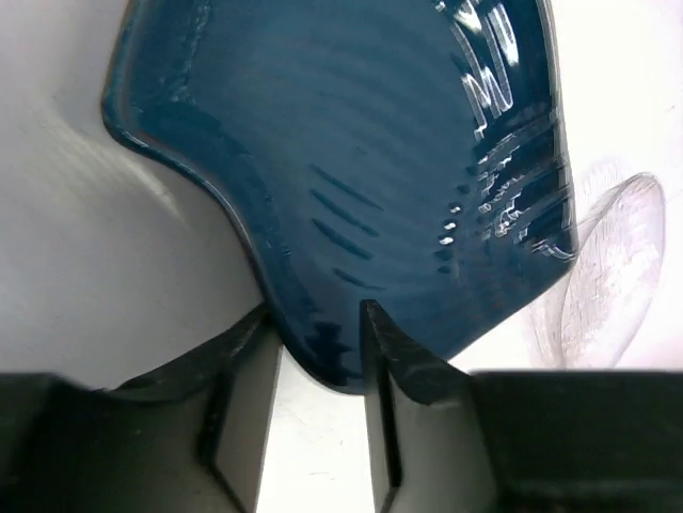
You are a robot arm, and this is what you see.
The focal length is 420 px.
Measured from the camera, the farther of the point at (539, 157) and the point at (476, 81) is the point at (539, 157).
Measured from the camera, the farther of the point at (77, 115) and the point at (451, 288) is the point at (451, 288).
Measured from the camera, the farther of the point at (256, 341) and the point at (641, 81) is the point at (641, 81).
